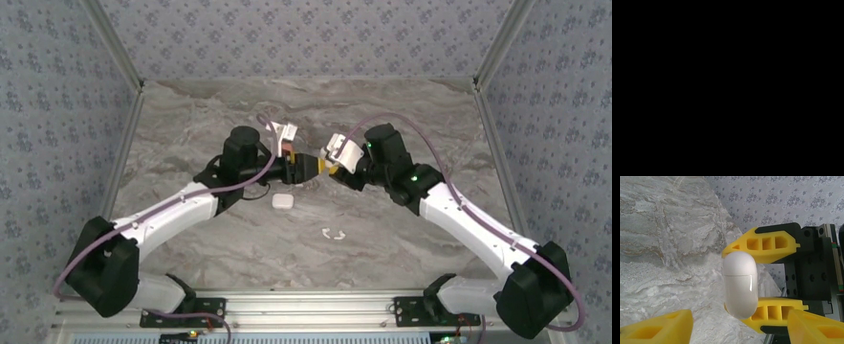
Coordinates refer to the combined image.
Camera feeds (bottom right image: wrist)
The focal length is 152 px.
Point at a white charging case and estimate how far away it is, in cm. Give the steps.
Location: (739, 286)
Edges: (738, 251), (743, 319)
Size in pixels = √((743 − 738)² + (319 − 251)²) = 68 px
Actual size ≈ 4.9 cm
Depth = focal length × actual size / size in pixels = 152 × 4.9 / 68 = 11.0 cm
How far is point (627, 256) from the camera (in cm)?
27.7
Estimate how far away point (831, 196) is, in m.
0.535
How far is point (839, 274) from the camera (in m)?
0.126
